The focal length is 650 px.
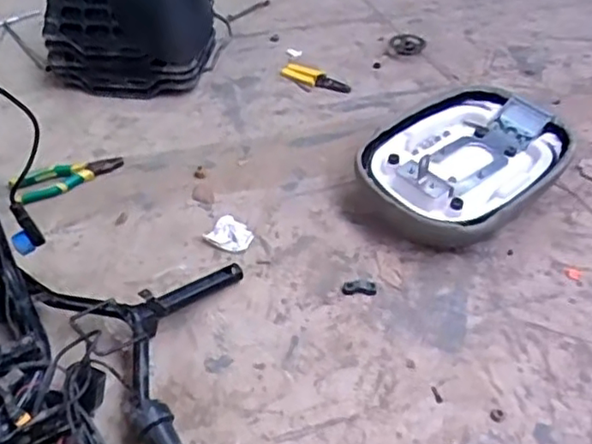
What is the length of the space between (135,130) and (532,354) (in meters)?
0.823

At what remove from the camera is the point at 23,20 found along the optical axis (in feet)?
5.233

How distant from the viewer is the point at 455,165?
1166mm

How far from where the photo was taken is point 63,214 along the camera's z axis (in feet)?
3.616

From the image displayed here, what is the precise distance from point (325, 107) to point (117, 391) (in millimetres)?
762

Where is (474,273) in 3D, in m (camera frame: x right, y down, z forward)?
(0.287, 0.083, 1.059)

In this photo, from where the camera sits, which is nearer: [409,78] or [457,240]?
[457,240]

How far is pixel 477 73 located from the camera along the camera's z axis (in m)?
1.616

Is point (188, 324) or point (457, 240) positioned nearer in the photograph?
point (188, 324)

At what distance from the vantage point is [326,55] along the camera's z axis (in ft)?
5.179

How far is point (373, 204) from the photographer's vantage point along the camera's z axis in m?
1.082

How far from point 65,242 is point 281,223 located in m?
0.360

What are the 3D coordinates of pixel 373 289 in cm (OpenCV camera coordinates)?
(11.8, 10.3, 100.6)

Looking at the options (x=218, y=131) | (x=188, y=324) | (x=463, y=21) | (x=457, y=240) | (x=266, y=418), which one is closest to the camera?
(x=266, y=418)

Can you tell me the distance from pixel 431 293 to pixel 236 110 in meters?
0.583

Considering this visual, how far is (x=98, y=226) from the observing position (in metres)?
1.103

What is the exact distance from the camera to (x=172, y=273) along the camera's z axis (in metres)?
1.023

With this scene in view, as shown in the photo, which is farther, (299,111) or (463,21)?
(463,21)

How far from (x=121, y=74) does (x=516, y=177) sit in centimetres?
79.0

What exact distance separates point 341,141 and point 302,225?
26.9 cm

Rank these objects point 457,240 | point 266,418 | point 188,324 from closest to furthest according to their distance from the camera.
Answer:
point 266,418 < point 188,324 < point 457,240

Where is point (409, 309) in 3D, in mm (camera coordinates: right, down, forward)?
(169, 132, 982)

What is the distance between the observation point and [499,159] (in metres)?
1.187
